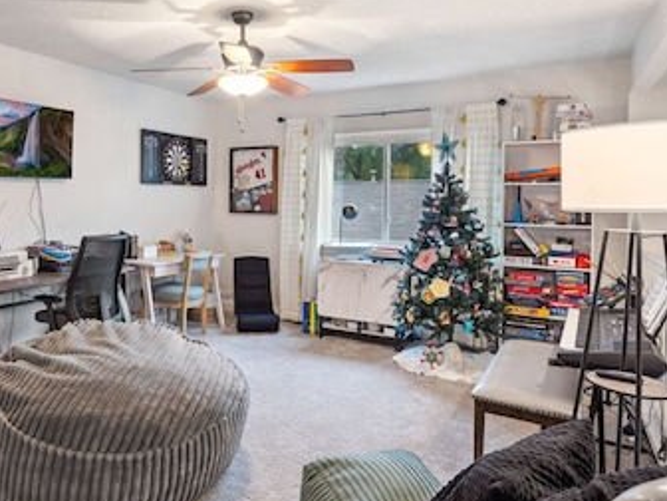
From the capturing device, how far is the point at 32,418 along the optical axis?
2.02 m

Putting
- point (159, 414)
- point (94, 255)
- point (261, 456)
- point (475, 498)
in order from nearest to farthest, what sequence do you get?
1. point (475, 498)
2. point (159, 414)
3. point (261, 456)
4. point (94, 255)

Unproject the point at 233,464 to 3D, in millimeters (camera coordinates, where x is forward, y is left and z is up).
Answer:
(2742, 505, -1020)

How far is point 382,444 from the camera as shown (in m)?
3.11

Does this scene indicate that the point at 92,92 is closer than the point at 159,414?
No

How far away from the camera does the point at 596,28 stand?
368cm

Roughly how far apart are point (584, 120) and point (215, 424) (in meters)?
3.72

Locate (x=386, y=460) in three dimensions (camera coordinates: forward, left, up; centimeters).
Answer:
(224, -17, -77)

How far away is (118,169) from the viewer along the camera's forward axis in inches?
185

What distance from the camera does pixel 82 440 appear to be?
201cm

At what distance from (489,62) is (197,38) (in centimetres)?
232

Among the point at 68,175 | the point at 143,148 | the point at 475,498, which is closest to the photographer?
the point at 475,498

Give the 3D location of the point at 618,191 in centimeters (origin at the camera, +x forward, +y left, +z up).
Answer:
(191, -87, 20)

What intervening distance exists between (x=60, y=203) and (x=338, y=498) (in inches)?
131

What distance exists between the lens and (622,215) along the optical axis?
4.75 m

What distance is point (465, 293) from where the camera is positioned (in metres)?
4.49

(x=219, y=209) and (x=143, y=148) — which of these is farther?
(x=219, y=209)

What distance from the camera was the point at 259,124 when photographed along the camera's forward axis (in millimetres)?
5807

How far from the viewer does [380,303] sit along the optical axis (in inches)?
202

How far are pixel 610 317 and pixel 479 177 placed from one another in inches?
72.7

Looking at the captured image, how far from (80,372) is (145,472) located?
0.48m

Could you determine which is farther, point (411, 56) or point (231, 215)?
point (231, 215)

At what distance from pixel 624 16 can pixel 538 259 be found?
6.54 ft
